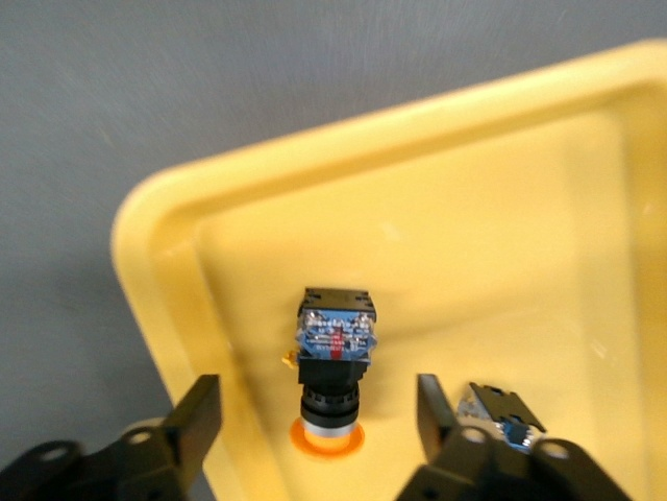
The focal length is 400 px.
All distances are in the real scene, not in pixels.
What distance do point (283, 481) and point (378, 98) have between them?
0.22m

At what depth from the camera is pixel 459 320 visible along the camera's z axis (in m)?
0.21

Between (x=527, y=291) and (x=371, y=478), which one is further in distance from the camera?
(x=371, y=478)

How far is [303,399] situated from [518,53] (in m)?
0.19

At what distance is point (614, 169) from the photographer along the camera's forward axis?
0.652ft

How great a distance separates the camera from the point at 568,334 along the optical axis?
220 millimetres

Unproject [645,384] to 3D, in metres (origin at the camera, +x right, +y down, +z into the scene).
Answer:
(0.178, 0.076, 0.230)

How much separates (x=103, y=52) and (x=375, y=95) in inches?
4.80

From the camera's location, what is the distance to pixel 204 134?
0.19 m

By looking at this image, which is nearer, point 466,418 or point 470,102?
point 470,102

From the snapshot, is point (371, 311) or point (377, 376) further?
point (377, 376)

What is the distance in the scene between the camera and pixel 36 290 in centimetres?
20.1

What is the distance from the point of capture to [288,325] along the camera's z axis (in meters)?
0.21

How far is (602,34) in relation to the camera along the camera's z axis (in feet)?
0.60

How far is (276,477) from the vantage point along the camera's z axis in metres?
0.23

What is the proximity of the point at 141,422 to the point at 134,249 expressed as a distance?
113mm

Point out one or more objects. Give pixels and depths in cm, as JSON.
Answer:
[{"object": "yellow button", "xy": [334, 364], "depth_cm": 18.0}]

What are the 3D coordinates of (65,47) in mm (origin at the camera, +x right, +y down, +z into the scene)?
(-118, -89, 174)
